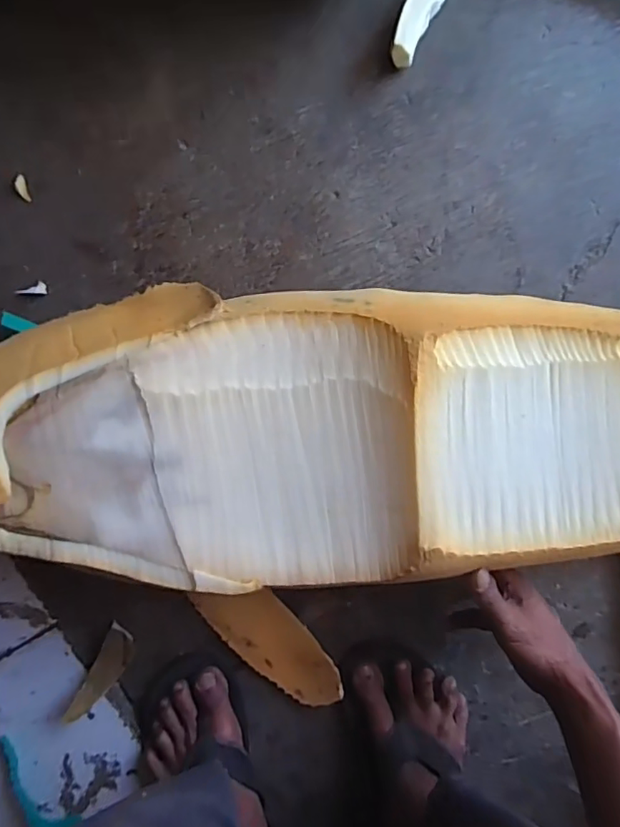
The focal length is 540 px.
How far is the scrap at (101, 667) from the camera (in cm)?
56.7
